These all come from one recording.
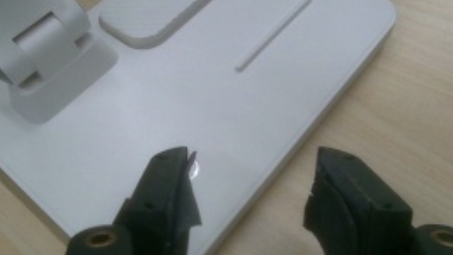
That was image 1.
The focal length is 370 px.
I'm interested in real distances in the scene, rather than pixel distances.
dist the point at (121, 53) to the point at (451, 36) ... 0.157 m
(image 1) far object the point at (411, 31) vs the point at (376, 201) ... the point at (411, 31)
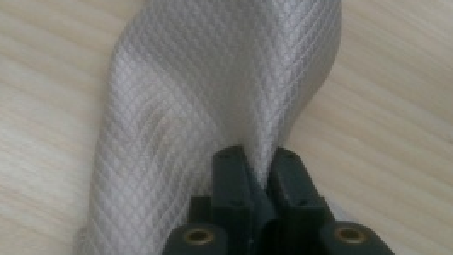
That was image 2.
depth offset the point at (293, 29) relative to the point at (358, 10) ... -0.098 m
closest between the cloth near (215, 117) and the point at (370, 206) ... the cloth near (215, 117)
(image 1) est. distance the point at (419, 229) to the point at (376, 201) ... 0.009 m
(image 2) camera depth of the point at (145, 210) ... 0.092 m
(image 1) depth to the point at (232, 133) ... 0.145 m
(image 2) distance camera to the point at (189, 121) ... 0.105 m
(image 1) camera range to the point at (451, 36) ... 0.183 m
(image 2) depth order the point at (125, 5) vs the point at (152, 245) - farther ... the point at (125, 5)
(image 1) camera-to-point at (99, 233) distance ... 0.066 m
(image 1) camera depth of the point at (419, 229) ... 0.068 m
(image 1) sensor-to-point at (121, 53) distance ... 0.169 m
